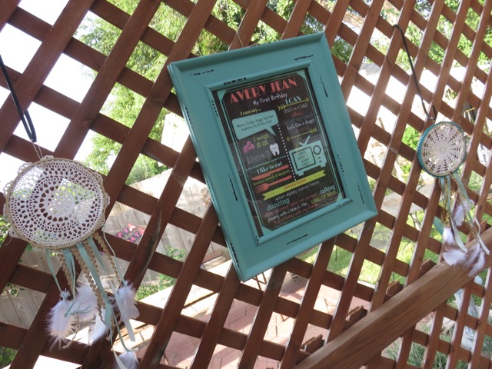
- What is the maximum extent of the teal ribbon streamer at (98, 284) (cm)?
- Roughly 14.5cm.
- What is the maximum extent of the hanging string at (415, 77) (cm)?
- Roughly 24.4cm.
- What is the maximum extent of the small dream catcher at (454, 193) (cm)?
- Roughly 62.6cm.
- What is the maximum extent of the white feather at (61, 320) (cm)?
- Roughly 9.3cm.
- The teal ribbon streamer at (98, 284): how wide (cm)?
- I'd estimate 1.0cm.
- Please work out how wide the distressed turquoise frame at (277, 147) is. Measure in cm.
- 29.4cm wide.
- Any idea how far the white feather at (61, 320) is from the small dream catcher at (454, 193) (cm)?
- My estimate is 99.8cm.
- How wide must the gripper open to fit around the white lace doily at (55, 203) (cm)?
- The white lace doily at (55, 203): about 16.6cm.
